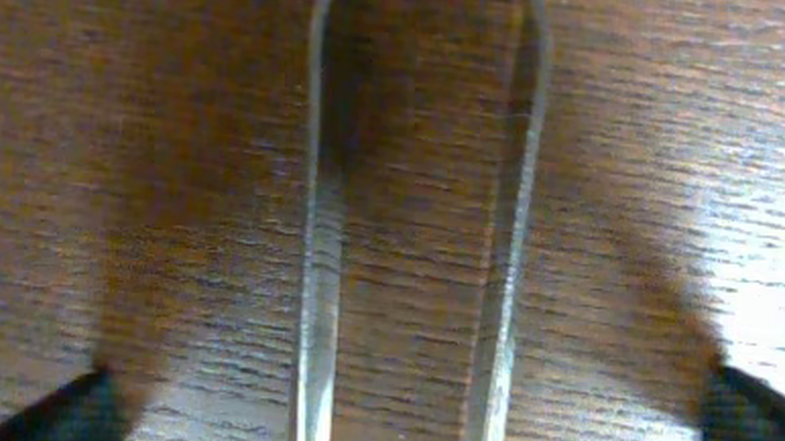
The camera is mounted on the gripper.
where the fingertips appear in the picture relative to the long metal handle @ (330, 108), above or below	below
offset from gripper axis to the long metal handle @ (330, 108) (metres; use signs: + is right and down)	(-0.010, -0.044)
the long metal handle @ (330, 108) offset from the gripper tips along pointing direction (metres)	0.005
